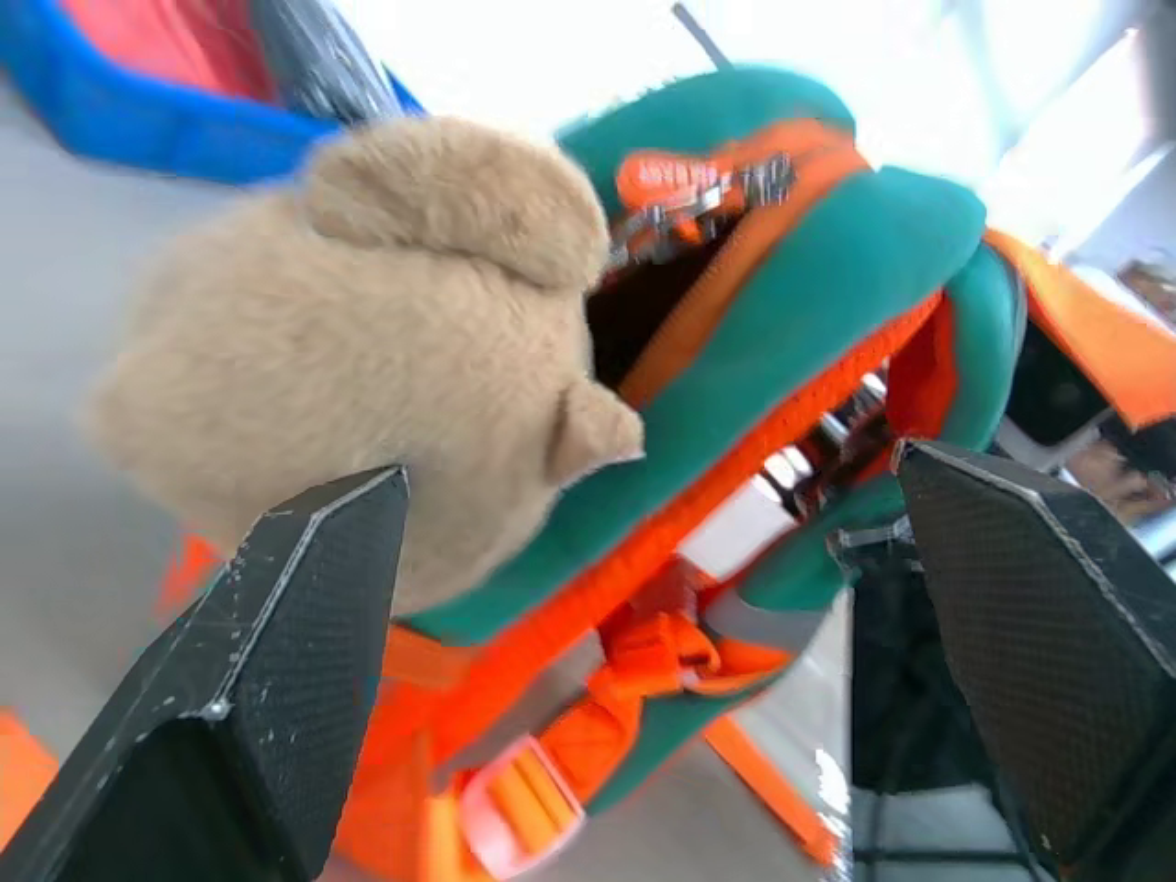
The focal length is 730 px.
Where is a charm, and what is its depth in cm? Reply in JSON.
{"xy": [350, 350], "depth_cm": 10.5}
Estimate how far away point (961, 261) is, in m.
0.161
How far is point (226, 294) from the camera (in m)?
0.105
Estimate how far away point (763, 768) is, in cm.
39.7
